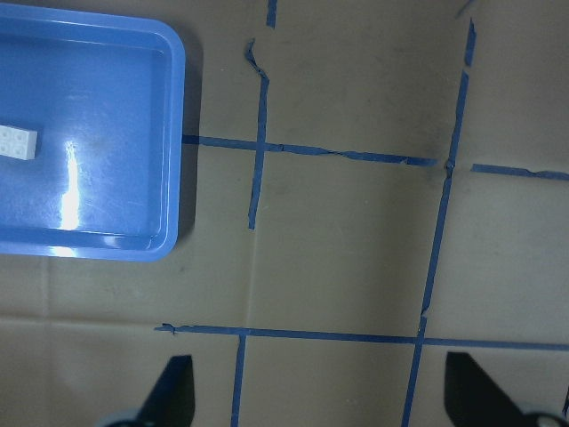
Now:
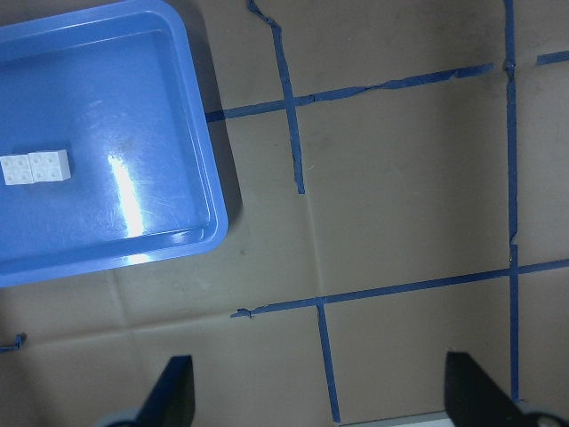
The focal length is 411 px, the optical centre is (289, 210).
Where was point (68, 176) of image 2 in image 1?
[32, 157]
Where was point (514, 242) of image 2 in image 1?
[424, 315]
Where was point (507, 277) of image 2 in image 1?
[413, 345]
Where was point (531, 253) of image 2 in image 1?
[437, 327]
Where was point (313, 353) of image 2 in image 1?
[224, 381]
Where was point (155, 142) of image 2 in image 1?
[127, 148]
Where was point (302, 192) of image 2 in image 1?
[252, 228]
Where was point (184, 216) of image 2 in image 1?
[135, 223]
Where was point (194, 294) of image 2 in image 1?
[124, 299]
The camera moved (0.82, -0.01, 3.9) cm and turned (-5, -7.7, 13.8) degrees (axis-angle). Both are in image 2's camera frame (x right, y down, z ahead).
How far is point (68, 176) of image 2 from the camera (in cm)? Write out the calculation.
Same point in image 1: (32, 157)
Lens distortion: small
With the camera's turn undone = (32, 157) rotated by (5, 7.7, -13.8) degrees = (92, 178)
Disparity in x = 92 - 68 = 24 px
Pixels from centre = 92 - 289 = -197 px
Depth = (focal length · move right - pixels from centre · move ahead) / disparity = (411 · 0.82 - (-197) · 3.9) / 24 = (337.02 - (-768.3)) / 24 = 1105.32 / 24 = 46.1 cm
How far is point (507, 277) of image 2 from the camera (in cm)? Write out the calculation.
Same point in image 1: (413, 345)
Lens distortion: small
With the camera's turn undone = (413, 345) rotated by (5, 7.7, -13.8) degrees = (498, 272)
Disparity in x = 498 - 507 = -9 px, too small to triangulate
Depth ≈ 50.2 cm
